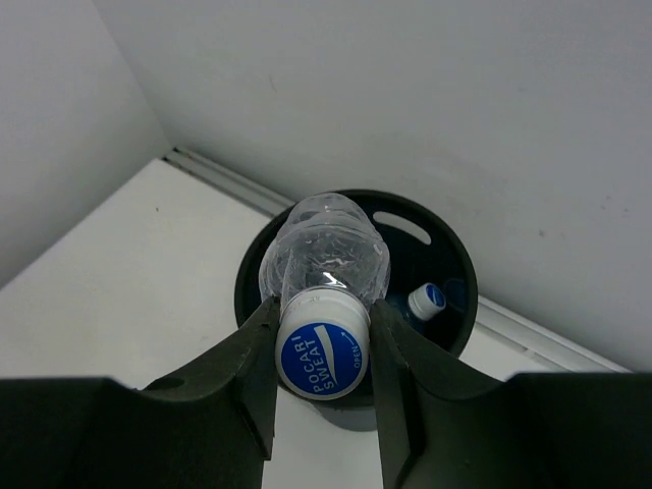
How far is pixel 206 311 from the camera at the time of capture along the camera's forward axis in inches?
23.36

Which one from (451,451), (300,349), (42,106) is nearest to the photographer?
(451,451)

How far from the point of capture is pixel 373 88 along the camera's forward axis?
0.449 meters

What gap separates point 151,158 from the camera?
0.891m

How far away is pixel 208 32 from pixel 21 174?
1.420ft

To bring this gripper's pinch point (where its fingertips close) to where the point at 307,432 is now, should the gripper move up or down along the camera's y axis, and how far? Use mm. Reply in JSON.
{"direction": "down", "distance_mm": 204}

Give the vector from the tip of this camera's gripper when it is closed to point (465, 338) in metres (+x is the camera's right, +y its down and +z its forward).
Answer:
(0.100, 0.044, 0.145)

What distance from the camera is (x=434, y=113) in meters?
0.425

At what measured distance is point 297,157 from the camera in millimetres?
637

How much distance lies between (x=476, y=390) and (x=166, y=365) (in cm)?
56.5

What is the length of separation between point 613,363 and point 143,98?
0.934m

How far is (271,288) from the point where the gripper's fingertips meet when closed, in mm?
27

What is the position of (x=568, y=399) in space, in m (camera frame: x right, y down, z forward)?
(0.019, 0.012, 0.033)

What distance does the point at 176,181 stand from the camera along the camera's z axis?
747 millimetres

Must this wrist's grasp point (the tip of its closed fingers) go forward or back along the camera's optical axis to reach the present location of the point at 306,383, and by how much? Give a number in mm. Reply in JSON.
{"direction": "back", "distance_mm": 27}

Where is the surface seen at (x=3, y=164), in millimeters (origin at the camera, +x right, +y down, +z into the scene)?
(-552, -142, 663)

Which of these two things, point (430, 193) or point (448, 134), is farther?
point (430, 193)

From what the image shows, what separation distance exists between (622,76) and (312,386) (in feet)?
1.095

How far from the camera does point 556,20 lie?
29.9 centimetres

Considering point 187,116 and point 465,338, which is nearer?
point 465,338

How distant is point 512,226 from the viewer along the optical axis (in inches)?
18.61

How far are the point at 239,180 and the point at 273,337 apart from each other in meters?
0.673

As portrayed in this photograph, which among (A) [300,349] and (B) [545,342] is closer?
(A) [300,349]

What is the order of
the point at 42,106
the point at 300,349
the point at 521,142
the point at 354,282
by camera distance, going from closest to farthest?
the point at 300,349, the point at 354,282, the point at 521,142, the point at 42,106

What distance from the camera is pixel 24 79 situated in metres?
0.636

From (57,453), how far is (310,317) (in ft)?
0.303

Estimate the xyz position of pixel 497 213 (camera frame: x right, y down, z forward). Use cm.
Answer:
(19.4, -4.3, 47.2)
